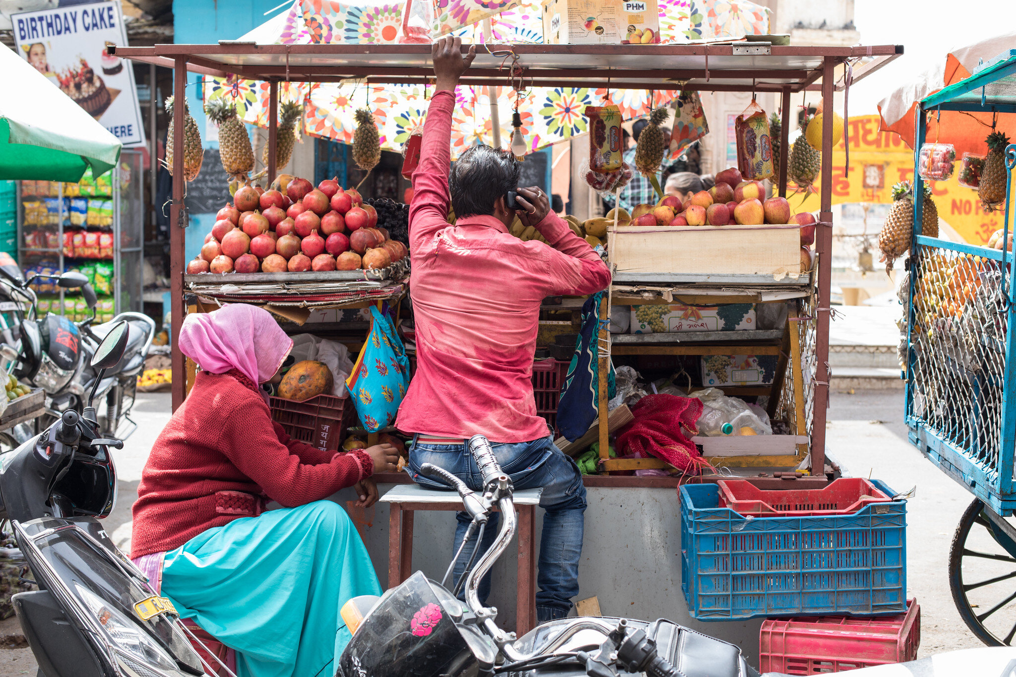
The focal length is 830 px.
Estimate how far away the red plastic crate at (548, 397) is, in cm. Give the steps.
Edges: (569, 361), (553, 428)
Physical size ≈ 31.7 cm
Size in pixels = √((569 - 553)² + (428 - 361)²) = 69 px
Depth = focal length · physical size / size in pixels = 830 · 31.7 / 69 = 381.3 cm
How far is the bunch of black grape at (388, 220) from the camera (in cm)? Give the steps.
Edges: (367, 199), (407, 247)
Physical size ≈ 31.1 cm
Size in pixels = √((407 - 367)² + (247 - 199)²) = 62 px
Depth = focal length · physical size / size in pixels = 830 · 31.1 / 62 = 416.3 cm
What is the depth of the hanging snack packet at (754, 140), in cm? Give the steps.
Edges: (752, 100), (756, 180)
Physical size ≈ 39.3 cm
Size in pixels = √((756 - 752)² + (180 - 100)²) = 80 px
Depth = focal length · physical size / size in pixels = 830 · 39.3 / 80 = 407.7 cm
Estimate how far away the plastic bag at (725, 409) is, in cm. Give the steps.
Edges: (697, 421), (768, 418)
Physical size ≈ 33.6 cm
Size in pixels = √((768 - 697)² + (421 - 418)²) = 71 px
Depth = focal length · physical size / size in pixels = 830 · 33.6 / 71 = 392.8 cm
